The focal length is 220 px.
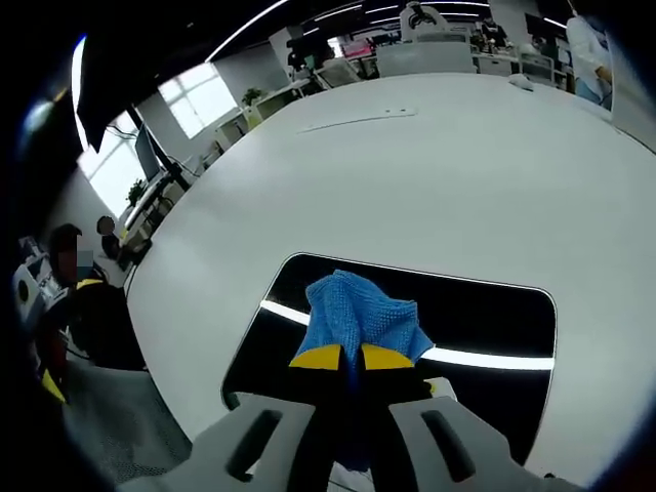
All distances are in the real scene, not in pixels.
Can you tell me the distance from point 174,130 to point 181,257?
4.876 meters

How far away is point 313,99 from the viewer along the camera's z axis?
0.787m

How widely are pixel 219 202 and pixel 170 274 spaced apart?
7.02 inches

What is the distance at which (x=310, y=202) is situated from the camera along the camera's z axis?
0.859 feet

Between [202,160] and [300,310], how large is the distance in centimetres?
499.0

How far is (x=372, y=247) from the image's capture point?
18.6 cm

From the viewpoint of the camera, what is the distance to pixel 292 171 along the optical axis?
13.38 inches

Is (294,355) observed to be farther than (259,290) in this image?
No

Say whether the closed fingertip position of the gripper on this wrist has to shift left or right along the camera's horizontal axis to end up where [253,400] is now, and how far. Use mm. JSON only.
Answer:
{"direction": "left", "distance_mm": 40}

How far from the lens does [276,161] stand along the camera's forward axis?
0.404 m

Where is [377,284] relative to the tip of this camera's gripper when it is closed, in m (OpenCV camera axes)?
(0.017, -0.030, 0.029)

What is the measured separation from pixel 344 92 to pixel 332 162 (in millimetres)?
614

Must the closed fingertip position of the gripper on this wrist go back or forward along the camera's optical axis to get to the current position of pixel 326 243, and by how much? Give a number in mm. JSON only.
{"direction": "forward", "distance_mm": 81}

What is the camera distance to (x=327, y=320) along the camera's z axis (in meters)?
0.120

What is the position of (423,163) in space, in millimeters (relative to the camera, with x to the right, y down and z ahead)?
(104, -107, 236)

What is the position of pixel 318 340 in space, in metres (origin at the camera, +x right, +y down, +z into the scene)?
(-0.012, 0.054, 0.119)

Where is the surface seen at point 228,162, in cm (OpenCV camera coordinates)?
(-36.7, -28.9, 60.1)

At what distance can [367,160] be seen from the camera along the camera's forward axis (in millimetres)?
280

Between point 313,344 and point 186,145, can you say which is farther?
point 186,145

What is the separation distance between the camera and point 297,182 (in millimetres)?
306

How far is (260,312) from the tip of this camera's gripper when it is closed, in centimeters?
9.7

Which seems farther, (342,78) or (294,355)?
(342,78)

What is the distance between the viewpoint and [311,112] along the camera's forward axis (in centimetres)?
61.4

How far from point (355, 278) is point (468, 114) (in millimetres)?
395

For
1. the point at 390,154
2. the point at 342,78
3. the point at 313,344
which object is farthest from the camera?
the point at 342,78

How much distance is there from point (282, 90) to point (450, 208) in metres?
3.760

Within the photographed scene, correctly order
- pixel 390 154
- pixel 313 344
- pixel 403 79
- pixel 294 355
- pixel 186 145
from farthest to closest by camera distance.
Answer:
pixel 186 145, pixel 403 79, pixel 390 154, pixel 294 355, pixel 313 344
